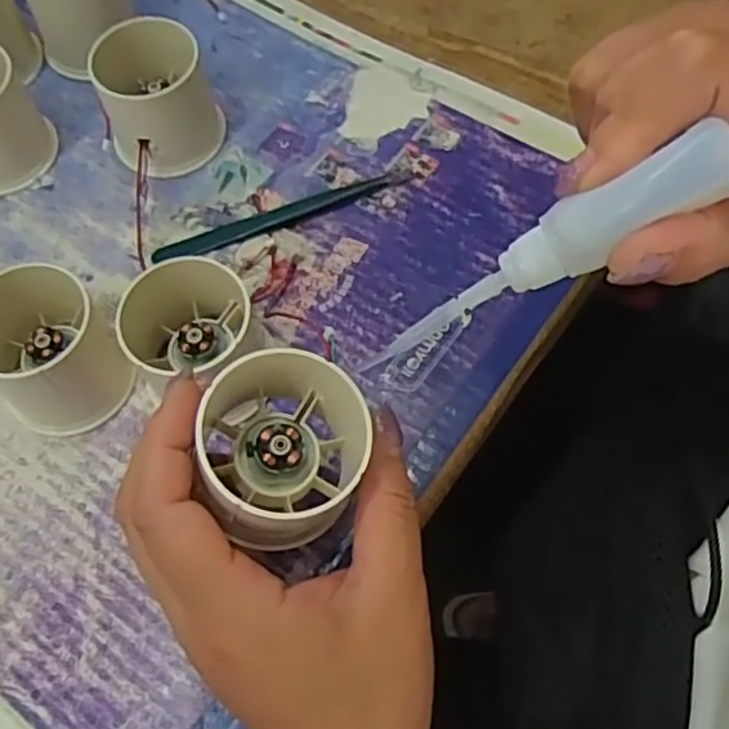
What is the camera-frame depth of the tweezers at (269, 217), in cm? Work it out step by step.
Opposite edges: (150, 261), (413, 173)
Actual size across the line of sight ≈ 13.3 cm
Apparent size = √((413 - 150)² + (261 - 173)²) = 277 px
Focal length ≈ 720 px
Distance = focal length · actual size / apparent size = 720 · 13.3 / 277 = 34.6 cm
